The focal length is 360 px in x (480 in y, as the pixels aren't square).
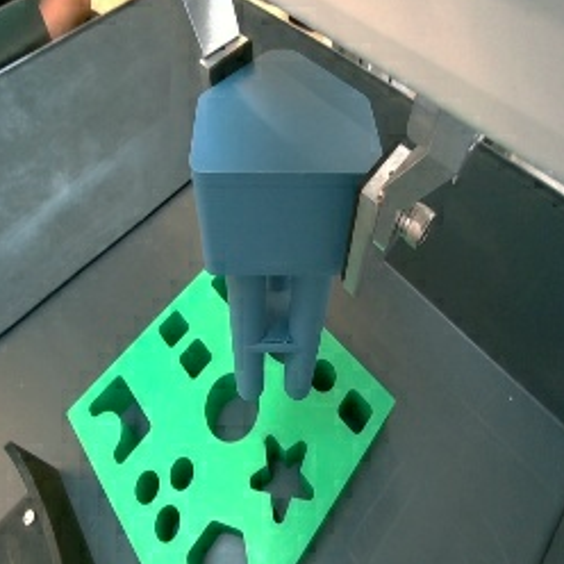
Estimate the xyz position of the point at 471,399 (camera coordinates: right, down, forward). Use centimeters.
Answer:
(20.4, 9.4, 38.4)

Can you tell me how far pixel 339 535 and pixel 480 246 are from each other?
0.258 metres

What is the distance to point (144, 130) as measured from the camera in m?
0.514

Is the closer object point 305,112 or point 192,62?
point 305,112

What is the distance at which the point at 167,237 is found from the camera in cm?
50.2

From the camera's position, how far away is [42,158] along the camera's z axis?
1.483ft

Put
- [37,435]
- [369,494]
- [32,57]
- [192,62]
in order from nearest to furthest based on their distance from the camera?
[369,494] < [37,435] < [32,57] < [192,62]

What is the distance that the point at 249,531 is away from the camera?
29.4 centimetres

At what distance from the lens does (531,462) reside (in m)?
0.355

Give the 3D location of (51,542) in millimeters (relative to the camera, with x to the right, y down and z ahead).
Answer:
(-193, 163, 289)

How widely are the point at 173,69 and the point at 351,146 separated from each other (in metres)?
0.500

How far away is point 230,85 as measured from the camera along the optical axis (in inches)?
5.31

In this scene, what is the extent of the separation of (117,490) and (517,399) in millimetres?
407

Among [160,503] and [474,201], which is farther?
[474,201]

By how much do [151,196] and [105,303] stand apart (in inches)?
5.39

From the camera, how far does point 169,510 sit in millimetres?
311

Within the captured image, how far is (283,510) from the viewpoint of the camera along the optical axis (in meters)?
0.339
